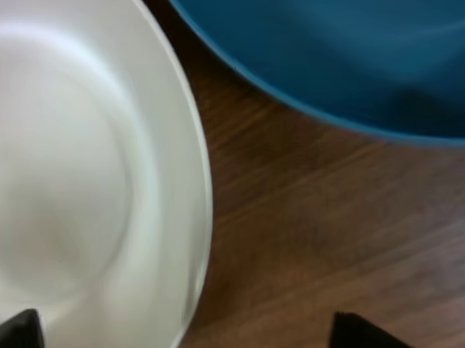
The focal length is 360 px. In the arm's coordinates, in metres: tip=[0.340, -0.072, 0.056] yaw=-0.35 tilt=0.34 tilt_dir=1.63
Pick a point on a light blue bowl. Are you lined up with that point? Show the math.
Light blue bowl: at (411, 68)
Going straight down, the gripper lands at: (218, 255)
Offset right in the image ≈ 0.074 m
Offset up in the image ≈ 0.079 m
Image right, in the arm's axes = (cos(yaw), sin(yaw)) = (cos(-0.35), sin(-0.35)) = (0.939, -0.343)
Image up, in the arm's axes = (-sin(yaw), cos(yaw)) = (0.343, 0.939)
Move = offset right * image right + offset up * image up = 0.074 * (0.939, -0.343) + 0.079 * (0.343, 0.939) = (0.097, 0.049) m
New position = tip + move = (0.340, -0.072) + (0.097, 0.049) = (0.437, -0.023) m
Length of the move = sqrt(0.097^2 + 0.049^2) = 0.109 m
Lined up (within 0.02 m)? 0.109 >= 0.02, so no
